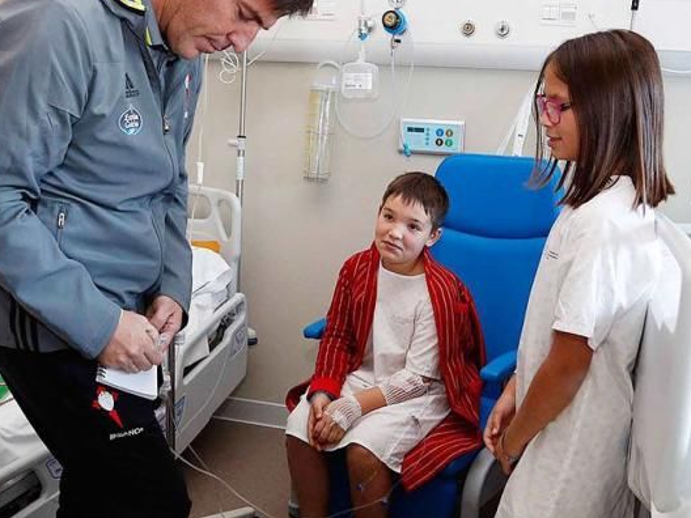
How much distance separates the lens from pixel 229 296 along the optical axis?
2648 mm

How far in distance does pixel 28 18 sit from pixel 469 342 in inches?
55.0

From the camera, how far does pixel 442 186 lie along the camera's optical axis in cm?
211

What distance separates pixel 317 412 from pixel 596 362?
0.84 m

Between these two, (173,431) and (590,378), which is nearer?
(590,378)

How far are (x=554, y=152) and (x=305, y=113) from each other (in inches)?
60.8

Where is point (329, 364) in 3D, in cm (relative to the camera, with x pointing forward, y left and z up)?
(200, 5, -30)

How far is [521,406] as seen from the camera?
1.30m

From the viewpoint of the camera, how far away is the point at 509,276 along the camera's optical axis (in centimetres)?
213

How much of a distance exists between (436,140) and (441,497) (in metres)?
1.33

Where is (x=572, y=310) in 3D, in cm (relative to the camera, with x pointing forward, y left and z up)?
(114, -38, -8)

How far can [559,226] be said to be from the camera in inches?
51.3

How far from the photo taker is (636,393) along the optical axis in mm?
1220

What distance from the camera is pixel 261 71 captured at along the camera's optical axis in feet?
8.99

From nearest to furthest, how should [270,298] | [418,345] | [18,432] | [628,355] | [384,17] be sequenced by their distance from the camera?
[628,355] < [18,432] < [418,345] < [384,17] < [270,298]

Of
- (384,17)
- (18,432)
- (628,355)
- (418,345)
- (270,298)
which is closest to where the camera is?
(628,355)

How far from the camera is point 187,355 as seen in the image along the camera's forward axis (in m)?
2.25

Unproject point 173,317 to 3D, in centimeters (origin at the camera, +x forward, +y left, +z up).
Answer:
(134, 33, -11)

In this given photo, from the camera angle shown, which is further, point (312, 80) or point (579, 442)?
point (312, 80)

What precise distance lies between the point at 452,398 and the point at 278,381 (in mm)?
1214

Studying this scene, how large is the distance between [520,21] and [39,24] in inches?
71.1

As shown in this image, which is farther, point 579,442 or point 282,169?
point 282,169

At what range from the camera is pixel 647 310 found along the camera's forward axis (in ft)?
3.97
